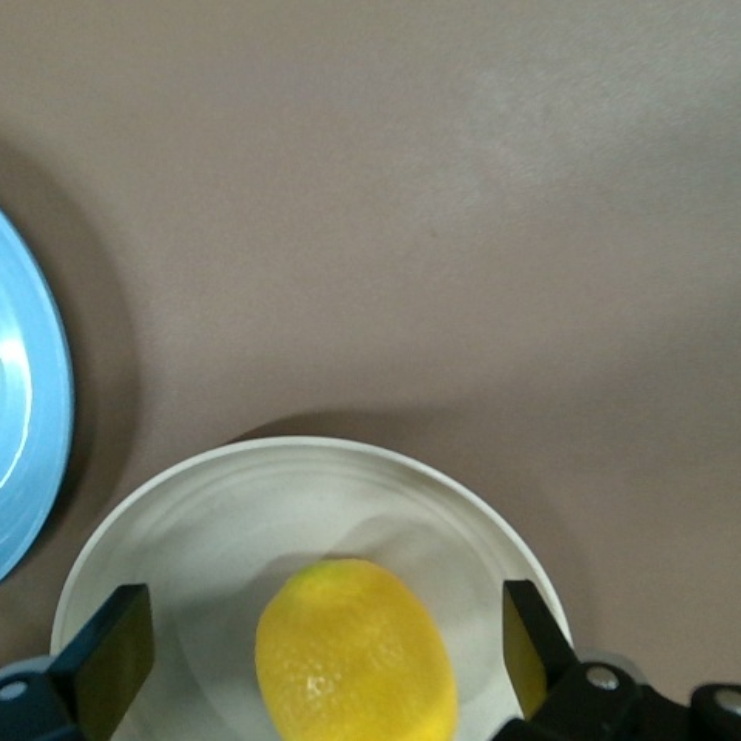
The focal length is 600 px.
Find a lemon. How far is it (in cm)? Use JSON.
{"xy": [352, 663], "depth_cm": 17.2}
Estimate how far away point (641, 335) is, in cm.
21.6
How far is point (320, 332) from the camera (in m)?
0.221
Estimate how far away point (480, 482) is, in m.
0.227
